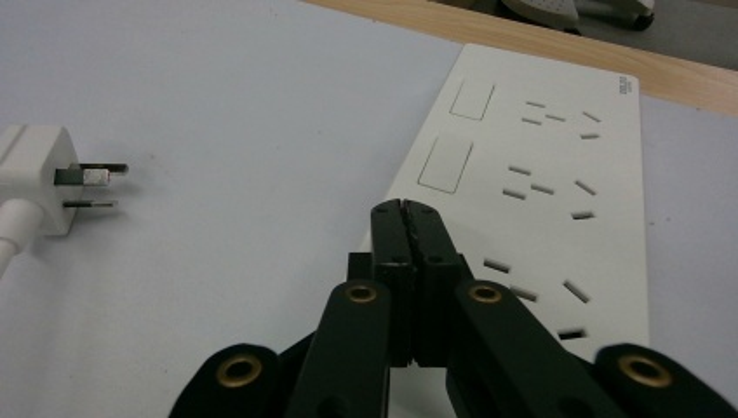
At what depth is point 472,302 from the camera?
0.07m

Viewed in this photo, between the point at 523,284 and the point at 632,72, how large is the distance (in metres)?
0.24

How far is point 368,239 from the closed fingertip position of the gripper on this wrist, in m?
0.04

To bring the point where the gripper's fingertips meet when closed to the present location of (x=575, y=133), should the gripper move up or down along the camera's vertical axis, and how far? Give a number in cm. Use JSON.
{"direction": "up", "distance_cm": 3.7}

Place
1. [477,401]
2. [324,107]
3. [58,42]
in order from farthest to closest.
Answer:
1. [58,42]
2. [324,107]
3. [477,401]

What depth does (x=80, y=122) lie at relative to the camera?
19.9 centimetres

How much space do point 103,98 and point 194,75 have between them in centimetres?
5.0

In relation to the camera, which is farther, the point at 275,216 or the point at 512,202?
the point at 275,216

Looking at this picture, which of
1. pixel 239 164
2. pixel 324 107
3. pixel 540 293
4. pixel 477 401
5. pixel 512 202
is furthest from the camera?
pixel 324 107

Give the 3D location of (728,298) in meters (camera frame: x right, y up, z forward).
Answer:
(0.129, -0.032, 0.135)

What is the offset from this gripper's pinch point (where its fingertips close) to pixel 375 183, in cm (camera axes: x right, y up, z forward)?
(-0.6, 1.8, 5.8)

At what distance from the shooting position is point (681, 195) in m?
0.17

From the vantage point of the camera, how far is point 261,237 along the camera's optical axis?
152mm

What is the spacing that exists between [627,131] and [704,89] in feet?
0.52

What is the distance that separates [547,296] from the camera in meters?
0.11

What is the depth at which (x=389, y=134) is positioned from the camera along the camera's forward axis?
19.1 cm

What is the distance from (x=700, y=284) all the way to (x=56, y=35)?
388mm

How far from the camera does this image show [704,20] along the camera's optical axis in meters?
1.62

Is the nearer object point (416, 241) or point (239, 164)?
point (416, 241)

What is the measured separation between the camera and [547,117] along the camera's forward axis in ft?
0.53

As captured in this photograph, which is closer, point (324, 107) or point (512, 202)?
point (512, 202)

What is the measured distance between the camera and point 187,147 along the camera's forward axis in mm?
186

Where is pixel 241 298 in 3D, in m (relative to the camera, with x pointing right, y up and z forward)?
(-0.045, -0.032, 0.135)

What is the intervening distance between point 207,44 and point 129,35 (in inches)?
2.35

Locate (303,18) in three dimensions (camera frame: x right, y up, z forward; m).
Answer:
(-0.047, 0.138, 0.274)

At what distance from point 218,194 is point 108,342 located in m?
0.07

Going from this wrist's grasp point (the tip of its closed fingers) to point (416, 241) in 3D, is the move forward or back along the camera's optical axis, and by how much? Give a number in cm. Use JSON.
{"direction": "back", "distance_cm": 2.8}
